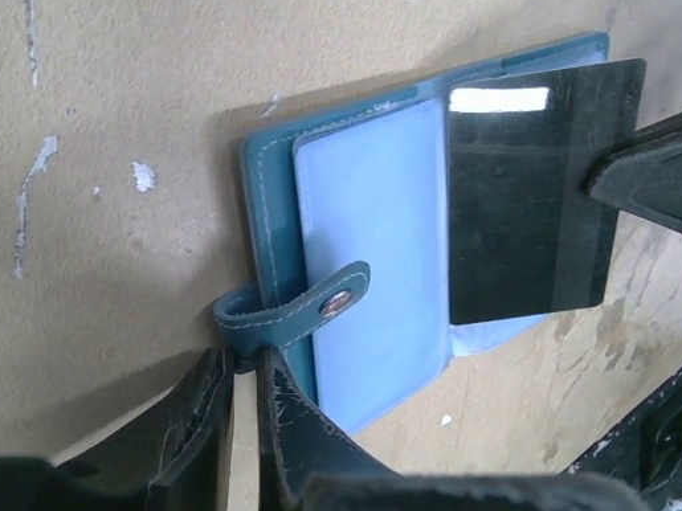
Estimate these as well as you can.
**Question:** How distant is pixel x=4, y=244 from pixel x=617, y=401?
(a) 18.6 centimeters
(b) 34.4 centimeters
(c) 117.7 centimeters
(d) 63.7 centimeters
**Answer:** b

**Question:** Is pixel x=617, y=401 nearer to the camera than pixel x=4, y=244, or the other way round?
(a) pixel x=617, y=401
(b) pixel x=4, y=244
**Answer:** b

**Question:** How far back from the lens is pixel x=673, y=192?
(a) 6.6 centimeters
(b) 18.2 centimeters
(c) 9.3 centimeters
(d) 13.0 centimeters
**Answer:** b

